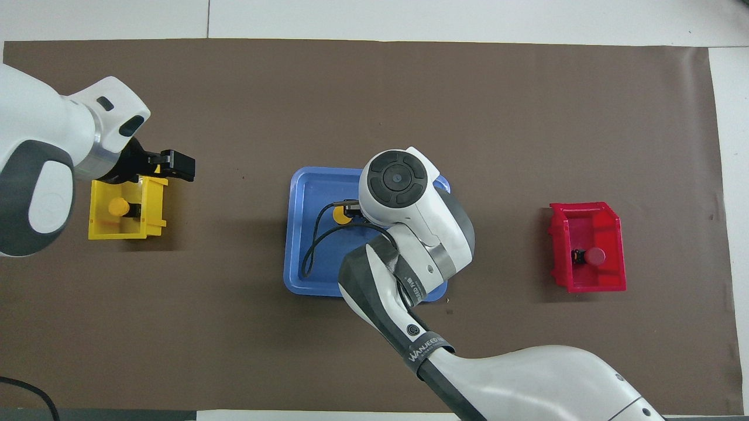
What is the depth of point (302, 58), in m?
0.891
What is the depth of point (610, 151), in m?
0.875
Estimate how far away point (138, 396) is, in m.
0.809
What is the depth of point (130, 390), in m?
0.809
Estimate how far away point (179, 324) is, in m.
0.820
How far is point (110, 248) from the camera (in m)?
0.843
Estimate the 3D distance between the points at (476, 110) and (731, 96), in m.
0.565
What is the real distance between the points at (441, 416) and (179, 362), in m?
0.541
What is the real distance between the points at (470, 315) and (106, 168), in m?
0.685
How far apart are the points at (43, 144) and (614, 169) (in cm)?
96.7
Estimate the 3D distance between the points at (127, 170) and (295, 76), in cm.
47.4
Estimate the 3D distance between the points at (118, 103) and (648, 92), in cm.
100.3
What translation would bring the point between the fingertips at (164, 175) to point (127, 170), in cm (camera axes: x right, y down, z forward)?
2.6, 0.5, -13.7
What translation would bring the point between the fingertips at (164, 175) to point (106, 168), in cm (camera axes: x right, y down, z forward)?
3.1, 0.8, -18.5
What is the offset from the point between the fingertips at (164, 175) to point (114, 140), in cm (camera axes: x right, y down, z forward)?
4.4, -2.3, -19.2
